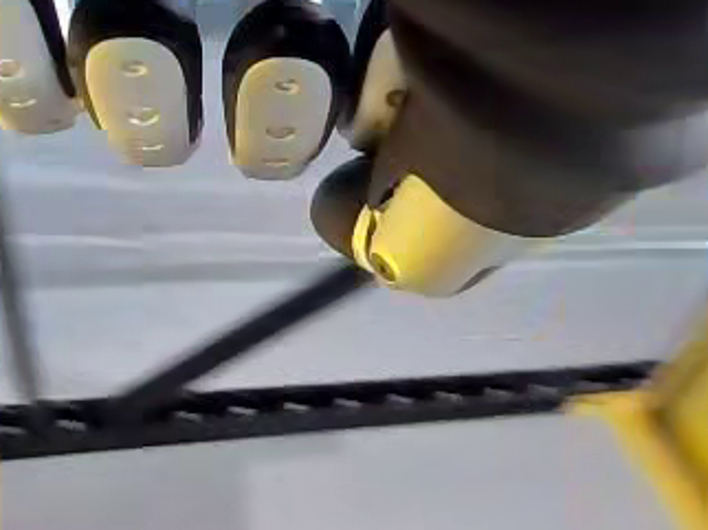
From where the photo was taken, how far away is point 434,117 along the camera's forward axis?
8.1 centimetres

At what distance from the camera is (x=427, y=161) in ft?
0.29

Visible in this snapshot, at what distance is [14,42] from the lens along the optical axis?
0.10m

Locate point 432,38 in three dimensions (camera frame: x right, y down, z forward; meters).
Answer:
(0.008, -0.024, 0.068)

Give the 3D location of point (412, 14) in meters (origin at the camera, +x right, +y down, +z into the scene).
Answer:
(0.006, -0.025, 0.065)

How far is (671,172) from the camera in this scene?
0.228ft

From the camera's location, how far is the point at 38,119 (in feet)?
0.40

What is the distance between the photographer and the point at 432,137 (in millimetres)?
85

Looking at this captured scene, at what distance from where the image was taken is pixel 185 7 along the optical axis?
118mm

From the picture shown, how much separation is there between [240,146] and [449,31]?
6.9cm

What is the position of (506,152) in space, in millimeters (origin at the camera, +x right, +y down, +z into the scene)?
(16, -12, 73)

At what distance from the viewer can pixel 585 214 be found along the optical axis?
8.0 centimetres

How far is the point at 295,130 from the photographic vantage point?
0.389 feet

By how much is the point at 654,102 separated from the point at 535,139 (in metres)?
0.01
